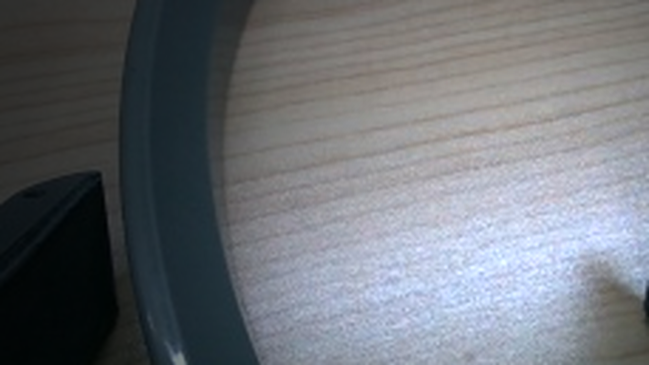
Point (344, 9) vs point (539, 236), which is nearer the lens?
I'd say point (539, 236).
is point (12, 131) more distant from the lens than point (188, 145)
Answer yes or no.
yes
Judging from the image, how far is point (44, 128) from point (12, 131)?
About 0.006 m, straight-line.
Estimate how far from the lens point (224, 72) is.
It's about 0.113 m away.
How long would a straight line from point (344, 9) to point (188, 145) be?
Looks like 0.055 m.
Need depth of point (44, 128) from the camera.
Close to 0.116 m.
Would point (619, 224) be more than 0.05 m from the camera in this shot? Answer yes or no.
yes
